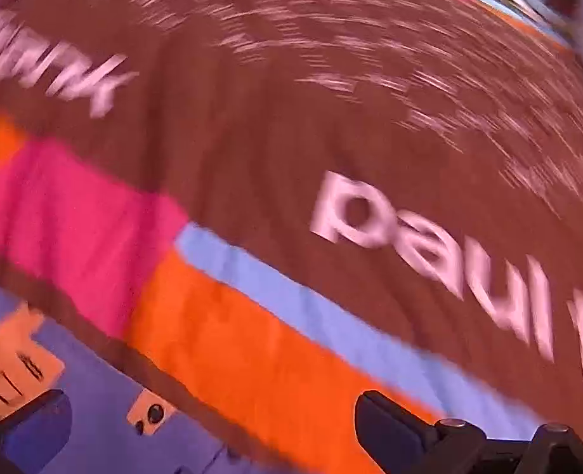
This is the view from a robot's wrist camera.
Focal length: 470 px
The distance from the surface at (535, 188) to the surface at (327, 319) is 0.258 m.
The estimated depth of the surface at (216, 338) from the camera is 0.224 m.
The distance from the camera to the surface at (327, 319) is 0.246 m.
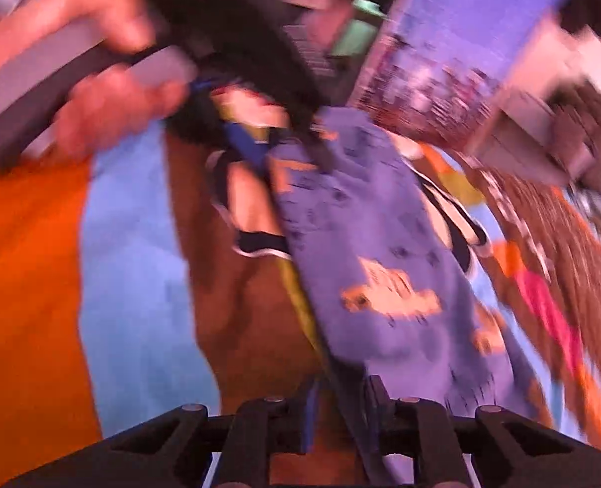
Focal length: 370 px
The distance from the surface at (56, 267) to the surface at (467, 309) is 0.260 m.
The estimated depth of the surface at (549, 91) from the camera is 1.327 m.
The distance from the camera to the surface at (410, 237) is 0.287 m.
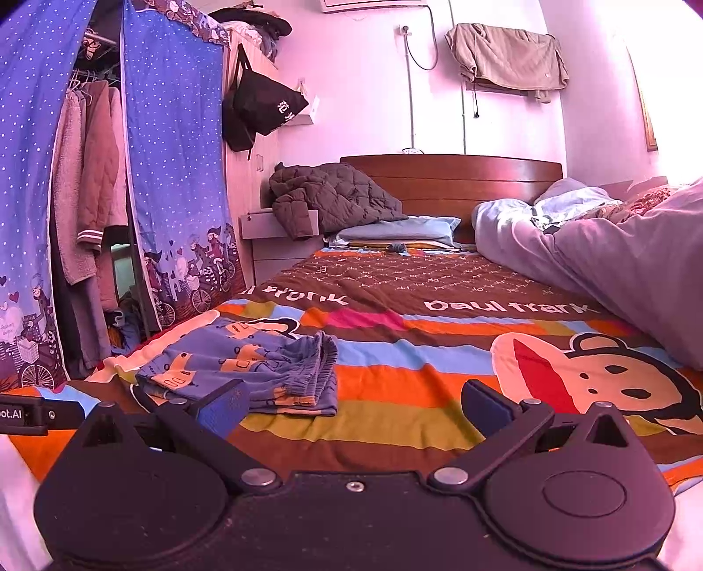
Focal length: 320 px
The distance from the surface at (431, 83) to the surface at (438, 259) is 1.372 m.
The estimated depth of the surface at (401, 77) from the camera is 1.803 m.
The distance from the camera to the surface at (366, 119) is 1.929 m.
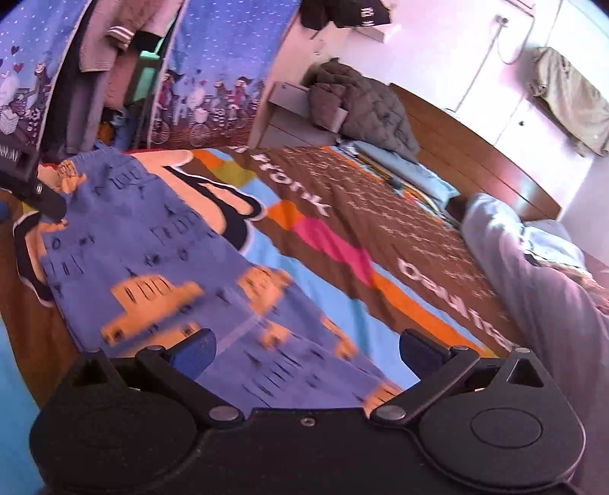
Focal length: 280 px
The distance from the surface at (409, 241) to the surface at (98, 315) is 0.688 m.
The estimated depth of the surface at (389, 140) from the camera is 1.360 m.
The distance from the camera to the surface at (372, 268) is 0.461 m.
